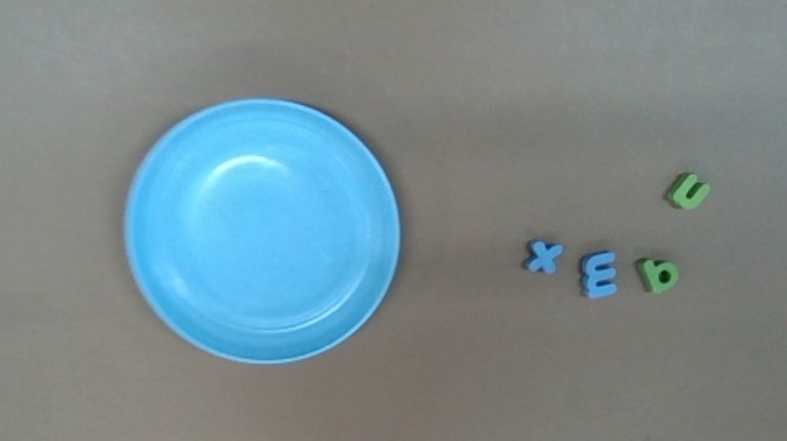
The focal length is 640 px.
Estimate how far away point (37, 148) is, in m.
0.463
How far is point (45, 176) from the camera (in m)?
0.469
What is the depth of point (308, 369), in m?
0.536
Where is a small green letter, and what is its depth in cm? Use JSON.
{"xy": [659, 275], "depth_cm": 53.0}
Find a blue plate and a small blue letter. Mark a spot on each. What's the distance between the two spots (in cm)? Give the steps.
Blue plate: at (264, 232), depth ≈ 49.0 cm
Small blue letter: at (596, 273), depth ≈ 51.8 cm
Gap in the image plane ≈ 26.9 cm
Depth gap = 51.8 - 49.0 = 2.8 cm
Total distance = √(gap in the image plane² + depth gap²) = √(26.9² + 2.8²) = 27.0 cm
